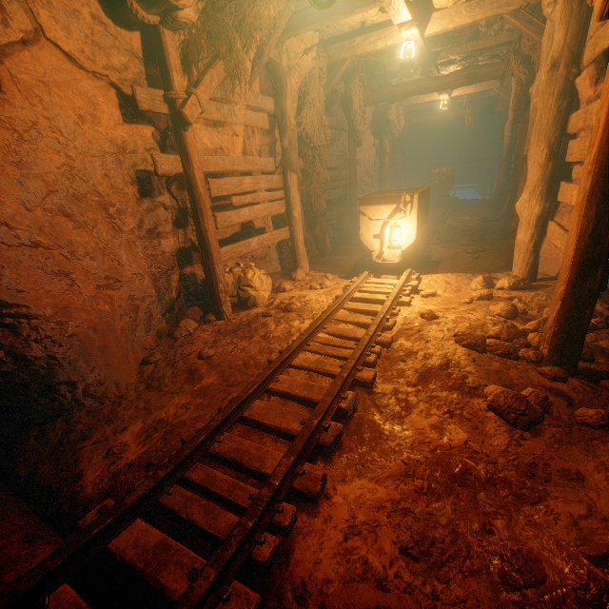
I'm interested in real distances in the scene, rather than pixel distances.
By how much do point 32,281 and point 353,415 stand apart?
3195mm

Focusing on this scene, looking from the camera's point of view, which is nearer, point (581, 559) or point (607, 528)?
point (581, 559)

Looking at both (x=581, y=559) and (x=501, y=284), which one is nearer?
(x=581, y=559)

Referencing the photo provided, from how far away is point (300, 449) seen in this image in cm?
208

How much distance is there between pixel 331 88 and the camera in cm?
693

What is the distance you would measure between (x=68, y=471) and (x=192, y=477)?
114 cm

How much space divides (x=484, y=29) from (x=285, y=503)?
9.51 metres

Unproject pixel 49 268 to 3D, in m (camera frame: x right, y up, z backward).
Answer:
(-2.51, 0.35, -3.00)

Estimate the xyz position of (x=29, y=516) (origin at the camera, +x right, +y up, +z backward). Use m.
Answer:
(-1.96, -1.51, -2.17)

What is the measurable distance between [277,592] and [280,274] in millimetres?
5729

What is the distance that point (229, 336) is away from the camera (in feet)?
13.9

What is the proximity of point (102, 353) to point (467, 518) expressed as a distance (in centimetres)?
347

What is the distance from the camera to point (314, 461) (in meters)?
2.23

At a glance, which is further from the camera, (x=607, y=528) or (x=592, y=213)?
(x=592, y=213)

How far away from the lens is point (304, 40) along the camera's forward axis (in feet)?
19.1

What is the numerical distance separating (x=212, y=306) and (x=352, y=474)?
336 centimetres

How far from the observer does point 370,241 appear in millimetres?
5551

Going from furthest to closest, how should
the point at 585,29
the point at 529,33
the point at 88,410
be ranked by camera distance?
the point at 529,33 > the point at 585,29 > the point at 88,410

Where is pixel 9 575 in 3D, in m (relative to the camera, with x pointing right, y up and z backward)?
(-1.61, -1.47, -1.66)

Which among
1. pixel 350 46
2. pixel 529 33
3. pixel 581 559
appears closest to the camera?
pixel 581 559

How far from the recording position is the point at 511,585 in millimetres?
1420

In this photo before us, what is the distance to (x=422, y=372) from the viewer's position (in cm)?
303

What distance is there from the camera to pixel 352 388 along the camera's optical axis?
2.96 metres
